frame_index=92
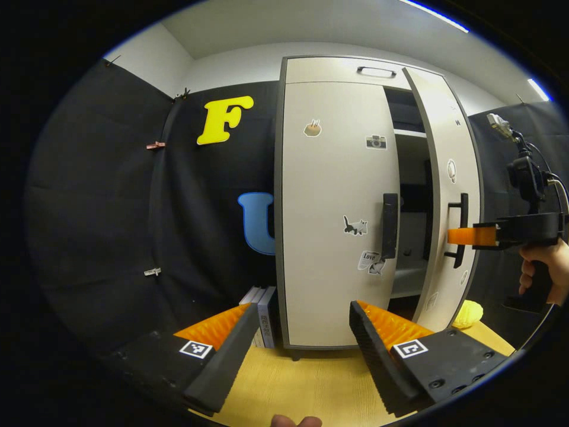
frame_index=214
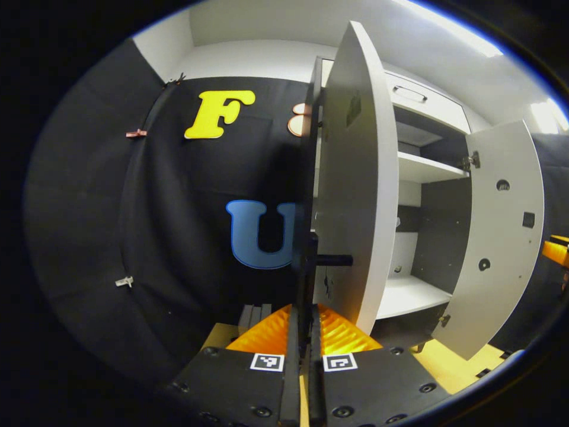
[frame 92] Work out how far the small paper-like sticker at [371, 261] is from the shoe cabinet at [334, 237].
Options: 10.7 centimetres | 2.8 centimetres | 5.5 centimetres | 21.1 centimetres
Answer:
10.7 centimetres
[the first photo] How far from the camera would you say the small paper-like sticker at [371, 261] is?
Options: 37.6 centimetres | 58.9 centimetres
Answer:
37.6 centimetres
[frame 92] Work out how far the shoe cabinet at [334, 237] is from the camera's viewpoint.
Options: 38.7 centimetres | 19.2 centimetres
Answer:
38.7 centimetres
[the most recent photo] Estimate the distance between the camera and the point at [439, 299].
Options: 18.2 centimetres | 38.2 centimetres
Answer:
38.2 centimetres
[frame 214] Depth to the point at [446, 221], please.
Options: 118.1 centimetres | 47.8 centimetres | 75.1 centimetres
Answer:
47.8 centimetres
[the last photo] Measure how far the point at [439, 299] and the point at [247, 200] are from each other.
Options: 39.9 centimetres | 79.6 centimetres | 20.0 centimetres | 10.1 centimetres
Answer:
79.6 centimetres
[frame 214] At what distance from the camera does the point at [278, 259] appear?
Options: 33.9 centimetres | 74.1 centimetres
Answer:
74.1 centimetres
